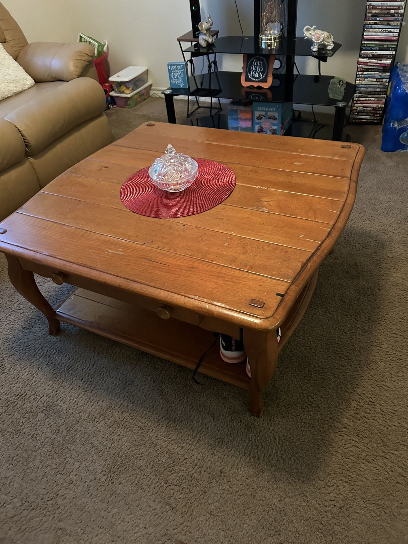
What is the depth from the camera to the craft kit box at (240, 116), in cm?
239.5
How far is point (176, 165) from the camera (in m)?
1.316
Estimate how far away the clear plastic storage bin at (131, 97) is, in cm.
314.1
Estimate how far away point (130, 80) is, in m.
3.076
